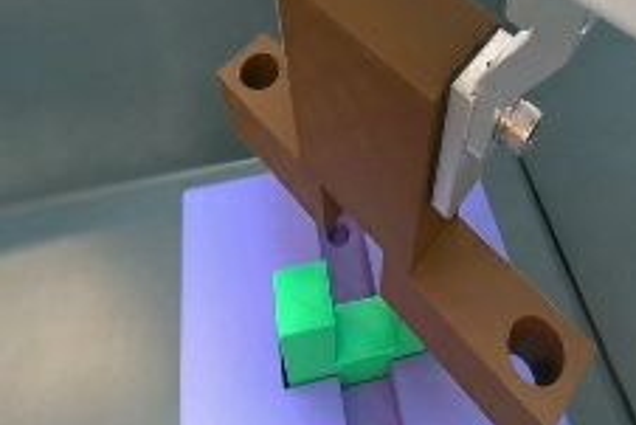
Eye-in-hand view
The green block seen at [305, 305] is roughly 2.9 centimeters across.
